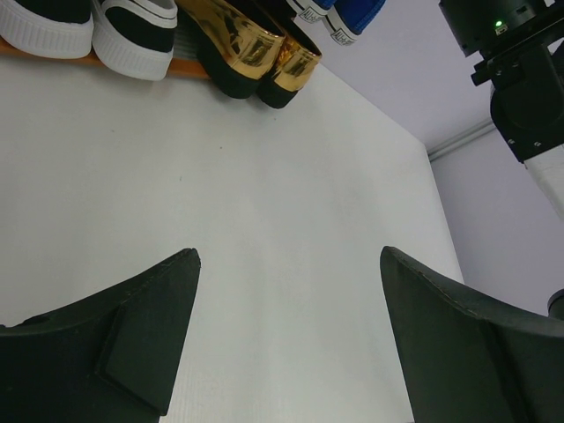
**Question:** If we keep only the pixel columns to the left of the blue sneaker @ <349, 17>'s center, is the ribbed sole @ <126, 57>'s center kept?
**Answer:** yes

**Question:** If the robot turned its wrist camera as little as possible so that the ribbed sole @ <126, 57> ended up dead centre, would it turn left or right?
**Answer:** left

